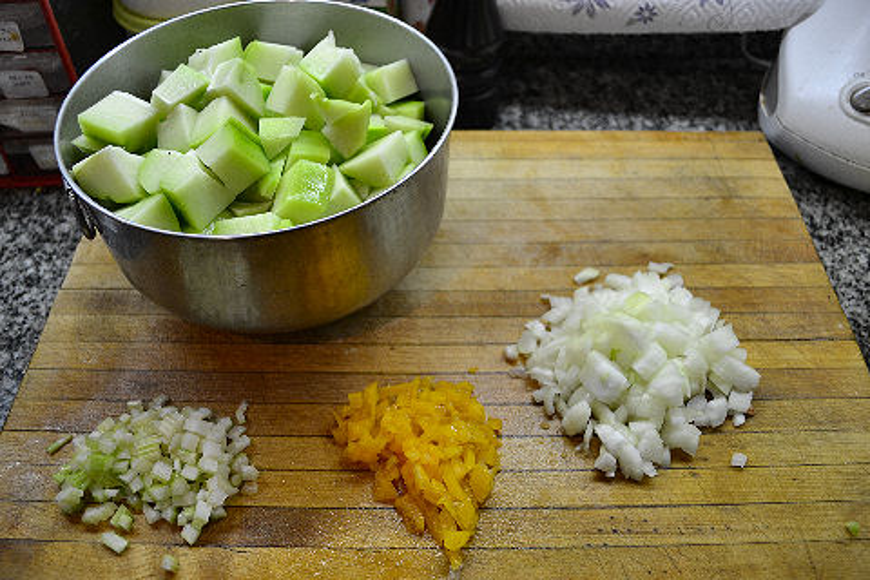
What is the range offset of the spot at (x=466, y=122) behind the pile of diced white onion located at (x=635, y=368)? Round it. Use a full sentence. Answer: The range offset of the spot at (x=466, y=122) beyond the pile of diced white onion located at (x=635, y=368) is 0.21 meters.
Distance from the light green vegetable cube located at (x=122, y=122) to the pile of chopped green onion located at (x=156, y=468)? Round it. Use a full sentence. Answer: The straight-line distance between the pile of chopped green onion located at (x=156, y=468) and the light green vegetable cube located at (x=122, y=122) is 0.20 meters.
Figure out whether the spot at (x=662, y=243) or the light green vegetable cube located at (x=122, y=122) is nearer the camera. Use a full sentence. Answer: When the light green vegetable cube located at (x=122, y=122) and the spot at (x=662, y=243) are compared by distance to the camera, the closer is the light green vegetable cube located at (x=122, y=122).
Measure the straight-line distance from the bowl handle located at (x=80, y=212) to the spot at (x=662, y=243). Round it. Use a full sentence. Answer: Measured in 3D, the distance from the bowl handle located at (x=80, y=212) to the spot at (x=662, y=243) is 0.36 meters.
Tell me if the bowl handle located at (x=80, y=212) is nearer to the camera than 0.3 meters. True or false? Answer: false
What's the range from the camera to the pile of chopped green onion located at (x=156, y=468)? Round it. Use a full sentence. Answer: The distance between the lens and the pile of chopped green onion located at (x=156, y=468) is 0.64 meters.
